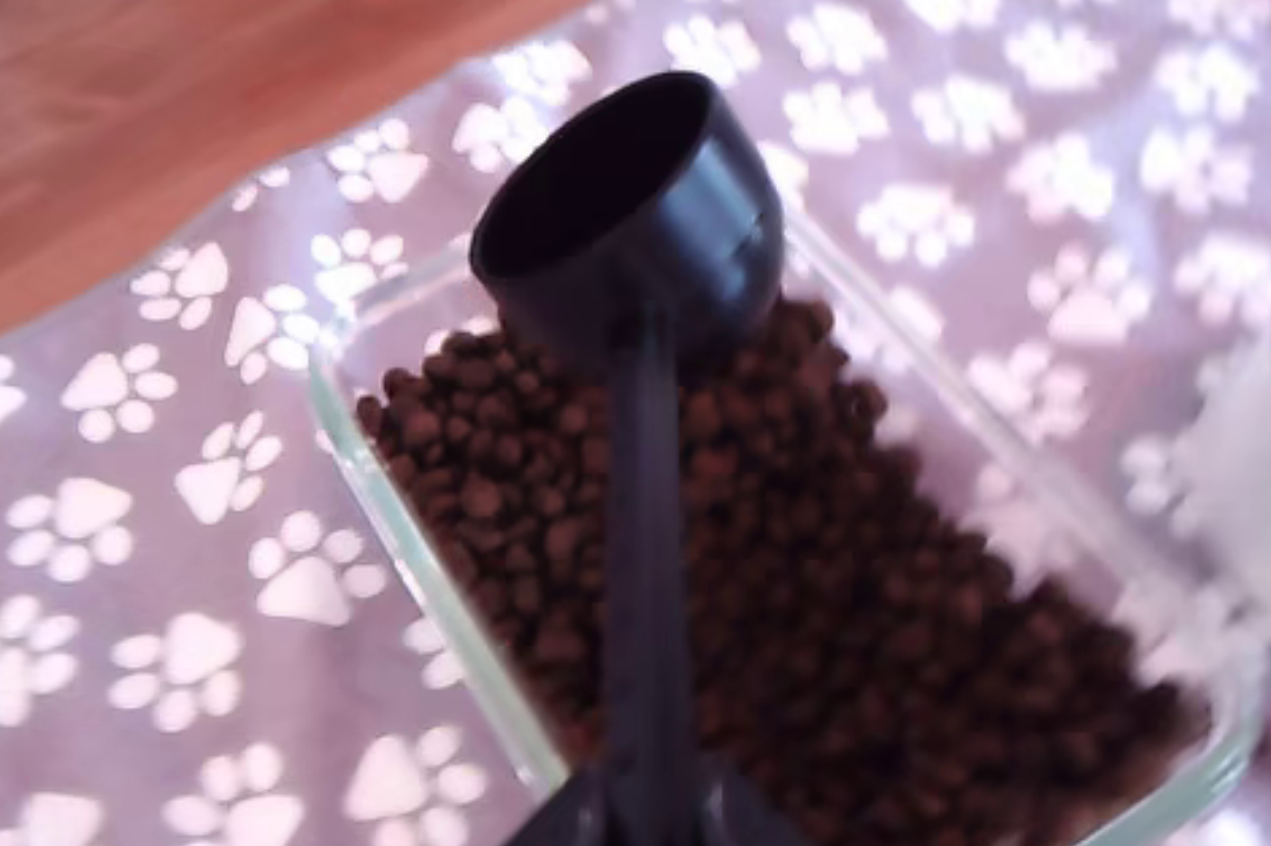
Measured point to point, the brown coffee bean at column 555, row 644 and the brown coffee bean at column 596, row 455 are 4 cm apart.
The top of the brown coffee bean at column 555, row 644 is 4 cm above the work surface.
